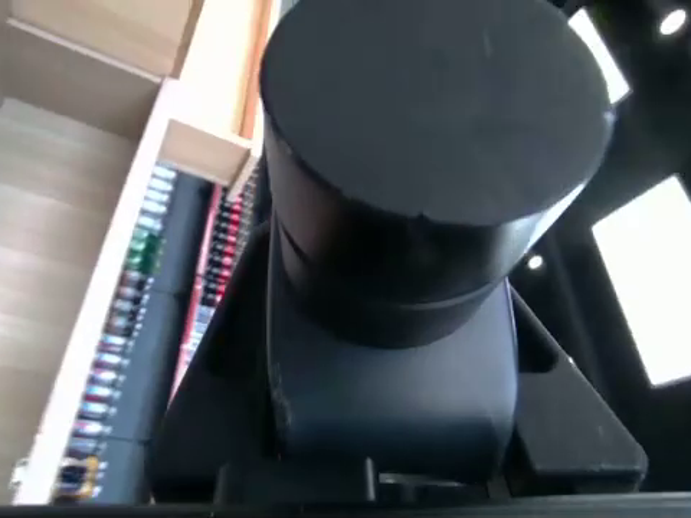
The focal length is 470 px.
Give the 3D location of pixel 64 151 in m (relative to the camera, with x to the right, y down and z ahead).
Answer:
(-0.462, -0.176, 0.733)

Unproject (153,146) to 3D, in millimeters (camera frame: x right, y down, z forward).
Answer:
(-279, -164, 658)

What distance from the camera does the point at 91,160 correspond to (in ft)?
2.47

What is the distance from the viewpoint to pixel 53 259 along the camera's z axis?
0.63 meters

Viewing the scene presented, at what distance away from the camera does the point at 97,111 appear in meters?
0.78

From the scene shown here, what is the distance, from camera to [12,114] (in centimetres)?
71.4

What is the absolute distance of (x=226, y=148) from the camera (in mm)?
896

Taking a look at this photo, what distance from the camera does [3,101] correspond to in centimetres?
71.8

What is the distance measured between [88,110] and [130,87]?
94 mm

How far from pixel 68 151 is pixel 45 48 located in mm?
160

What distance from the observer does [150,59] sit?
0.74 meters

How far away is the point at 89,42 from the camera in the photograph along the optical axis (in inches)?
27.83

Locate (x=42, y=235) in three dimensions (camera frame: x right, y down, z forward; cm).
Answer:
(-43.6, -3.4, 64.0)

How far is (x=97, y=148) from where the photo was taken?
772 millimetres
